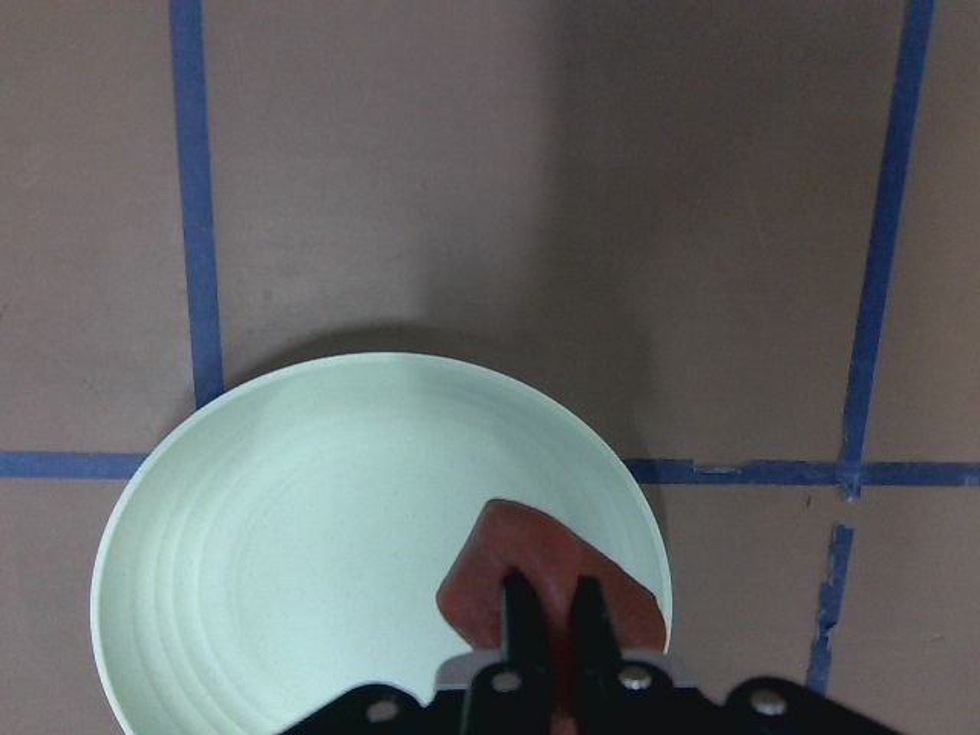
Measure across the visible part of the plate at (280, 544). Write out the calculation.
Physical span ~ 18.2 cm
Edges: (92, 590), (629, 476)
Span in pixels = sqrt((629 - 92)**2 + (590 - 476)**2) = 549 px
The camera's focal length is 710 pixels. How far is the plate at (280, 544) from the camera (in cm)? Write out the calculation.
Depth = focal length * physical span / span in pixels = 710 * 18.2 / 549 = 23.5 cm
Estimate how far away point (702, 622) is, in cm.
28.6
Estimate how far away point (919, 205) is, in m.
0.254
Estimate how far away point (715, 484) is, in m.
0.273
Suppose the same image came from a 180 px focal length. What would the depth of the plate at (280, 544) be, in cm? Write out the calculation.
Depth = focal length * physical span / span in pixels = 180 * 18.2 / 549 = 6.0 cm
